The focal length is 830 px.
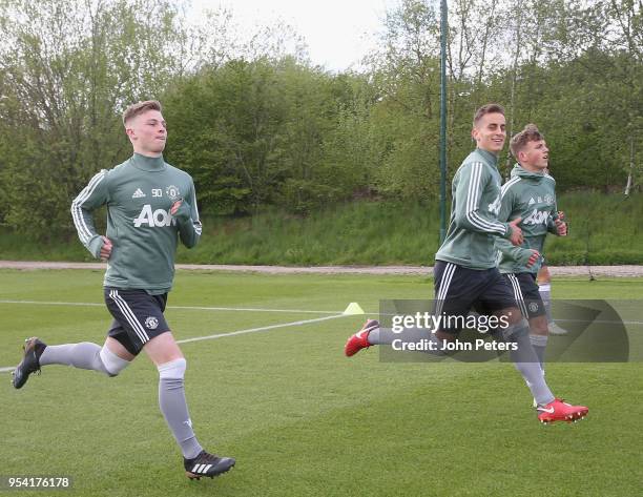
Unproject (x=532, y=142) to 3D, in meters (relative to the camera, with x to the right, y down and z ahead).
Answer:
(1.81, -0.91, 7.18)

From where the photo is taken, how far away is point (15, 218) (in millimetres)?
37469

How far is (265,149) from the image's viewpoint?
37.0 metres

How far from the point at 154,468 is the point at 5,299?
1363cm

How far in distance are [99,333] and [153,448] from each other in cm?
630

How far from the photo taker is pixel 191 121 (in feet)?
125

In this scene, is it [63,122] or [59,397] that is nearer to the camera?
[59,397]

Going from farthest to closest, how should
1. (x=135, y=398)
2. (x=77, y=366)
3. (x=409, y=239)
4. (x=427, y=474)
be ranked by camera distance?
(x=409, y=239), (x=135, y=398), (x=77, y=366), (x=427, y=474)

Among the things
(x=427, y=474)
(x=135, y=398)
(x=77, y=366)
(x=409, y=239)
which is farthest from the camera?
(x=409, y=239)

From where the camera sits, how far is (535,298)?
704 cm

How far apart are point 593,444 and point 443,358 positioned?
3.51 m

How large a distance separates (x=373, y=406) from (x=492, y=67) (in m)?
28.8

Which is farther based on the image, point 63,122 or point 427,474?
point 63,122

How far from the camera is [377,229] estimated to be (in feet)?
112

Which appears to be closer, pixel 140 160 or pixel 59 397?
pixel 140 160

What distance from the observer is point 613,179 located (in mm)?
36406

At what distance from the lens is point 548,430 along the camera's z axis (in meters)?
5.89

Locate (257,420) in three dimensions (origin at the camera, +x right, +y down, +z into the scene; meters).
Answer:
(-0.48, 1.30, 6.28)

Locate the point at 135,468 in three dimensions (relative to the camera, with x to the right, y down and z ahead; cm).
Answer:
(-113, 133, 505)

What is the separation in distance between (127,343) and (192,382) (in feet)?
8.34

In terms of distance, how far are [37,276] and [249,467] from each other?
22930mm

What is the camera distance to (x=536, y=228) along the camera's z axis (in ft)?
23.6

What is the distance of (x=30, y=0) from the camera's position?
37.7m
